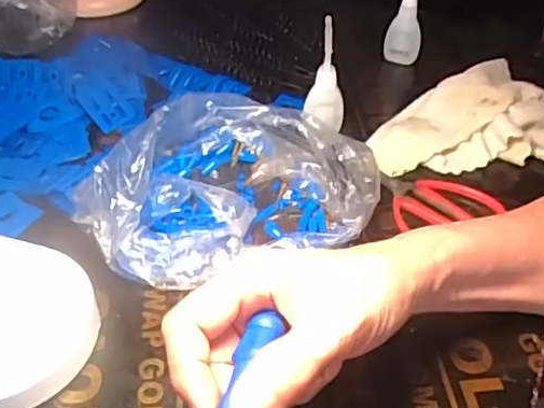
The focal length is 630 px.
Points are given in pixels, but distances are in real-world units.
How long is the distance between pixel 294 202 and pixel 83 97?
0.227 m

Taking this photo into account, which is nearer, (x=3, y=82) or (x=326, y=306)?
(x=326, y=306)

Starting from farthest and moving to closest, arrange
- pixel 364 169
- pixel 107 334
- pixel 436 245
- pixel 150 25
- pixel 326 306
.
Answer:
pixel 150 25
pixel 364 169
pixel 107 334
pixel 436 245
pixel 326 306

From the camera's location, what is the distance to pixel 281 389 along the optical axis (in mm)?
266

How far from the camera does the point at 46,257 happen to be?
0.422 m

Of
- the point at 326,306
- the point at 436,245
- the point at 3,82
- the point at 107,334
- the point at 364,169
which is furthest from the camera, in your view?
the point at 3,82

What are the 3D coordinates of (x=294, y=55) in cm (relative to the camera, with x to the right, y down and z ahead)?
(2.3, -15.2, 64.6)

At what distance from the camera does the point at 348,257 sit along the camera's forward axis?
0.331m

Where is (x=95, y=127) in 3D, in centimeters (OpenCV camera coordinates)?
(-15.7, -6.8, 56.1)

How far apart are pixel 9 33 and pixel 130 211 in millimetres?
346

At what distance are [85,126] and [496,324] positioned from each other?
377 millimetres

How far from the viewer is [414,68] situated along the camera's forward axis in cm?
65.5

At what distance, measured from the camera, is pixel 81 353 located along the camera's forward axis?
0.391 m

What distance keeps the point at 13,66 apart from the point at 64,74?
0.153 ft

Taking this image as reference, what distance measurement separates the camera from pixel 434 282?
0.343 m

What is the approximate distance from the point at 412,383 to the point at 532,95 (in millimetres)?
306

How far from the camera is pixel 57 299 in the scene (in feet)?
1.340

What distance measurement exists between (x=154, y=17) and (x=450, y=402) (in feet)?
1.721

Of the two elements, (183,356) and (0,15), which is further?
(0,15)

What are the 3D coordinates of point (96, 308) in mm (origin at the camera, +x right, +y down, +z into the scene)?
(-116, 69, 413)

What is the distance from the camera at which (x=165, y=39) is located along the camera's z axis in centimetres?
66.4

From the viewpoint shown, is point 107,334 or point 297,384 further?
point 107,334

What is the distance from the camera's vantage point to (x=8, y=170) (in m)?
0.516
